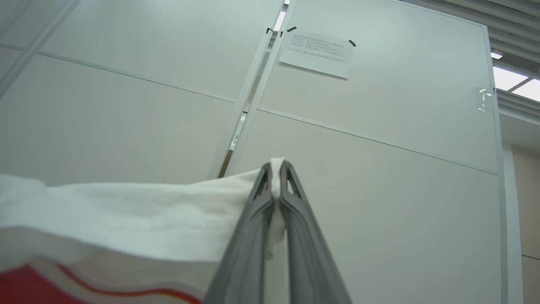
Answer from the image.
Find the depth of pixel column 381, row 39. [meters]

about 0.838 meters

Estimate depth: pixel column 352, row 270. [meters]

about 0.644 meters

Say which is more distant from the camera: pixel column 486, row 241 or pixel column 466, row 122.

pixel column 466, row 122

